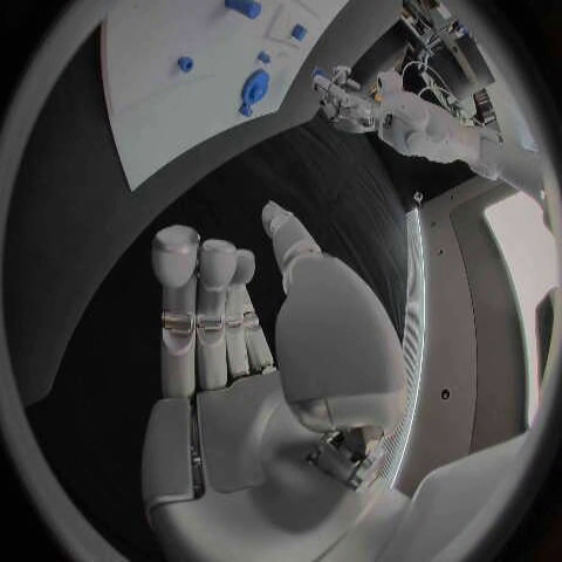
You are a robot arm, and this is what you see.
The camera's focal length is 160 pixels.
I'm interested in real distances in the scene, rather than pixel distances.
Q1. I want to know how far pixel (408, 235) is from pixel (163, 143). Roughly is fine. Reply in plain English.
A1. About 107 inches, straight-line.

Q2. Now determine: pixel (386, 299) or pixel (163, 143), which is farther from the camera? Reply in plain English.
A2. It's pixel (386, 299).

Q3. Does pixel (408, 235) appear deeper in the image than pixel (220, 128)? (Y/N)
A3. Y

